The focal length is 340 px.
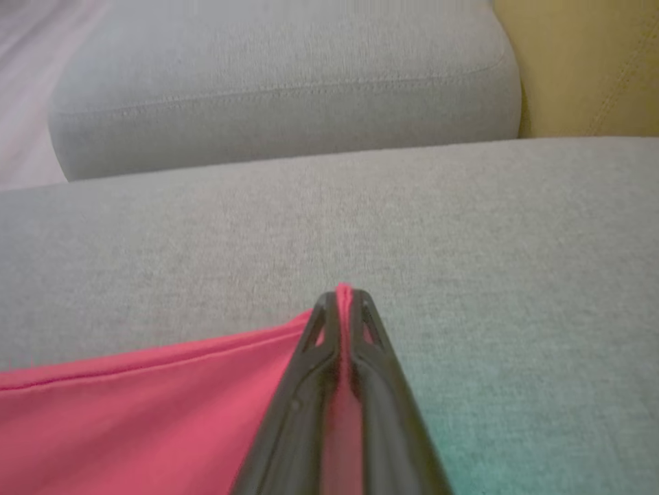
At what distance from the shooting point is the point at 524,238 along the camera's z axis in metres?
0.169

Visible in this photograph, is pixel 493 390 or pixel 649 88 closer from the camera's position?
pixel 493 390

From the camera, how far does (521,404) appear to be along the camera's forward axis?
0.118 m

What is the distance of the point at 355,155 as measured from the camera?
0.243 m

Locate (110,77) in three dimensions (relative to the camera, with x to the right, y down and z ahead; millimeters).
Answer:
(-235, -182, 375)

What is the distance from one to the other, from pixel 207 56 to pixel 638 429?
0.438 meters

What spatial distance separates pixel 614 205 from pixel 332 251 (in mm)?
158

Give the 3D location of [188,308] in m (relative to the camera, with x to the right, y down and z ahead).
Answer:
(-0.066, 0.028, 0.157)

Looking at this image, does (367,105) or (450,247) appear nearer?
(450,247)

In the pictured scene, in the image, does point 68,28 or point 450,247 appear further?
point 68,28

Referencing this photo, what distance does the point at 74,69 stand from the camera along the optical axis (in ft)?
1.299

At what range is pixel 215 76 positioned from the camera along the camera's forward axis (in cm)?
35.7

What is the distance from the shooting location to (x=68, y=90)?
1.258 feet

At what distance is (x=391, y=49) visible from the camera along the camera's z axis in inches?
13.83

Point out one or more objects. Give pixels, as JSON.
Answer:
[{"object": "garment", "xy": [104, 413]}]

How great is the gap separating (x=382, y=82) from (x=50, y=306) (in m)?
0.325

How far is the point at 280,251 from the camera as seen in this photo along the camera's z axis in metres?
0.175

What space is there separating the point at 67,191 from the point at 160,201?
0.260 feet
